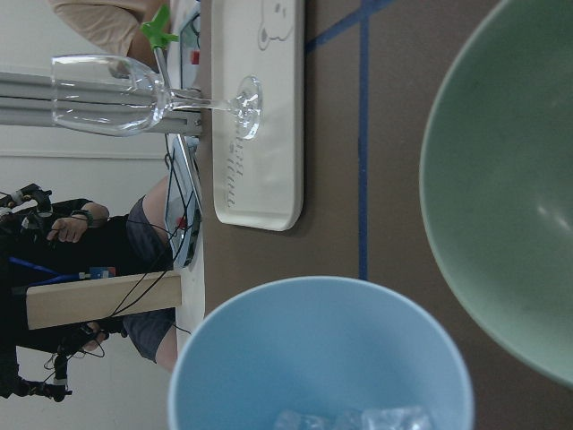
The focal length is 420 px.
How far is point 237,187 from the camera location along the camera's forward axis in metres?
0.511

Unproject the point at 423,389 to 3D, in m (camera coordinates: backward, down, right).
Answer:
(-0.159, 0.066, 0.052)

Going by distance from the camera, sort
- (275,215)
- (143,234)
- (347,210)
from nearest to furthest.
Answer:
(347,210) → (275,215) → (143,234)

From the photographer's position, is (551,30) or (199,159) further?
(199,159)

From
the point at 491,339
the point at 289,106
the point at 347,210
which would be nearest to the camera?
the point at 491,339

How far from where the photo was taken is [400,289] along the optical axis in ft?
0.889

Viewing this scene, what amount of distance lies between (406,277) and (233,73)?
356mm

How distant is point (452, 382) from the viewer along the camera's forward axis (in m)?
0.138

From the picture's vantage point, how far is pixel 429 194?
174 mm

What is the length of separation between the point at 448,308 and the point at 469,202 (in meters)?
0.087

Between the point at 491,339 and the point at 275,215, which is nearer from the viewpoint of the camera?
the point at 491,339

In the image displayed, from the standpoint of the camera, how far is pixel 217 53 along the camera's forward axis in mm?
542

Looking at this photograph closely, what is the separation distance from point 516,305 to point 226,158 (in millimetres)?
434

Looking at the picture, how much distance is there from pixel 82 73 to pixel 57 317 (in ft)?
3.069

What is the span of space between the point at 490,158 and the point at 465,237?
0.035 m

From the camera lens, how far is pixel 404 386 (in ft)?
0.553

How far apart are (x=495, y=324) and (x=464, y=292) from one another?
0.016 meters

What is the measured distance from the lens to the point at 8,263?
1056 mm

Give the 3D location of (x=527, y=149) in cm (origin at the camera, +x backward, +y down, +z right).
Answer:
(-17.3, -2.9, 10.0)

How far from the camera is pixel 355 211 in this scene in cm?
30.8

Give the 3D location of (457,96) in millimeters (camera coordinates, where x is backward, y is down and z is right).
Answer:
(-165, -48, 67)

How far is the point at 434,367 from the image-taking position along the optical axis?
0.496ft
